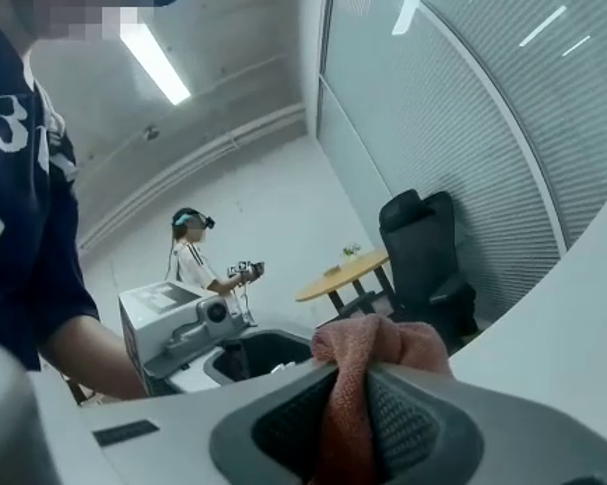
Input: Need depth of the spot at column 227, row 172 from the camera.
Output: 310cm.
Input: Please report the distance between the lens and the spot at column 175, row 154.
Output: 303cm.
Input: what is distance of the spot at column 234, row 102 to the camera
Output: 275cm.
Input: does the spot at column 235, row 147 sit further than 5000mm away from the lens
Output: No.
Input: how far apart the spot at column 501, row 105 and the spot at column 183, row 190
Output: 370cm.
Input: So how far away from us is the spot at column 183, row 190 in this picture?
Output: 317cm.
